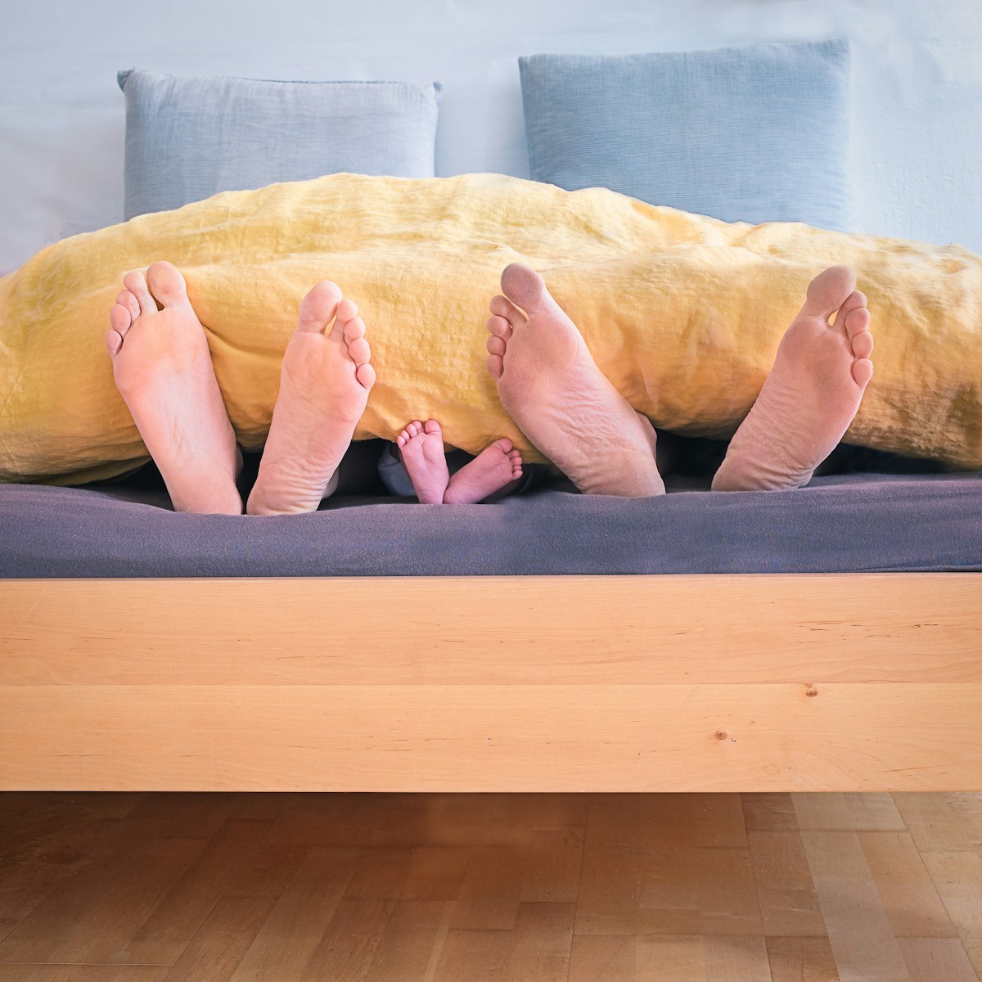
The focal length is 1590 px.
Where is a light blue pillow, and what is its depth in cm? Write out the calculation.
Pixel: (698, 128)
Edges: (527, 114), (845, 141)
Apparent size = √((845 - 527)² + (141 - 114)²) = 319 px
Real size ≈ 47.0 cm
Depth = focal length · real size / apparent size = 1590 · 47.0 / 319 = 234.3 cm
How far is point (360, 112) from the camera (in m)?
2.40
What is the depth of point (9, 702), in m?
1.29
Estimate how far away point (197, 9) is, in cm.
267.2
